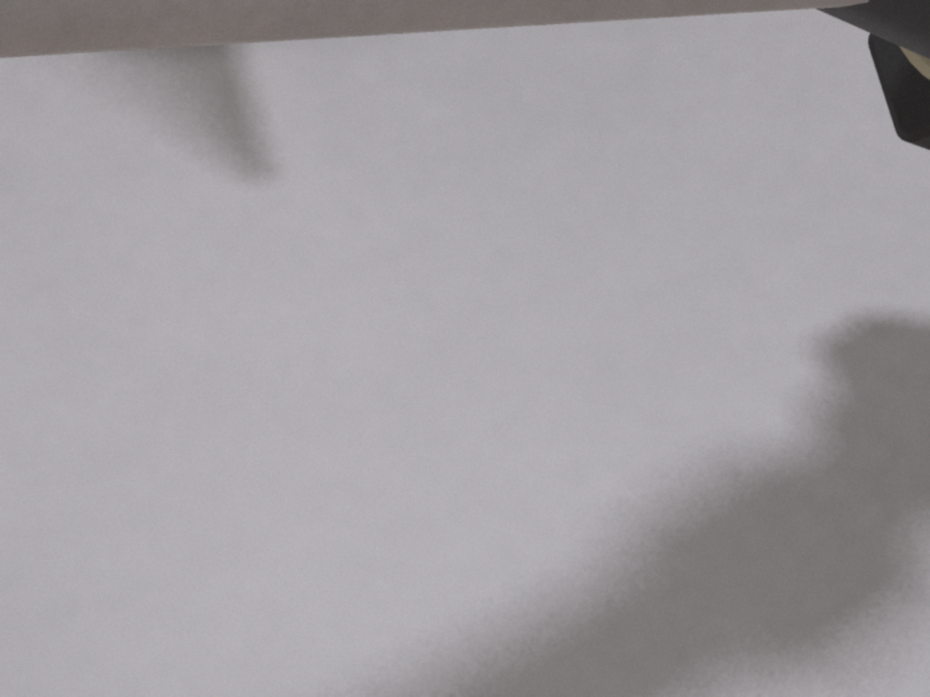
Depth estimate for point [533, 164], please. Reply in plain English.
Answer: About 0.715 metres from the camera.
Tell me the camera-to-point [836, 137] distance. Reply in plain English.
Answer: That's 0.739 metres.
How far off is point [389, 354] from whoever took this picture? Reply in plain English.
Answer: Depth: 0.603 metres.
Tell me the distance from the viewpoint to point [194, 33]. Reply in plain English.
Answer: Around 0.254 metres.
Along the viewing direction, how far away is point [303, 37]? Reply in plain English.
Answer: Close to 0.275 metres.
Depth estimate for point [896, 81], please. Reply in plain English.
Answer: Maybe 0.506 metres.
